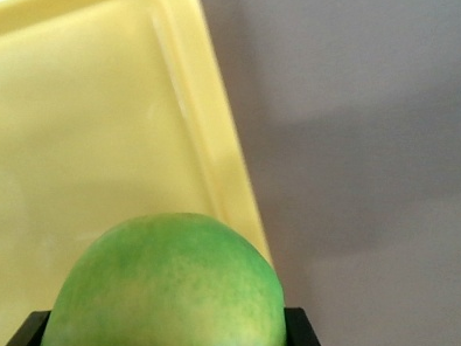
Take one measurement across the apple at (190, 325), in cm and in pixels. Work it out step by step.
Physical span ≈ 6.8 cm
Edge pixels: (47, 325), (285, 325)
Span in pixels = 285 - 47 = 238 px
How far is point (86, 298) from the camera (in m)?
0.12
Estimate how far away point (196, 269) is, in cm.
12.7
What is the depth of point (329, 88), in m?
0.22
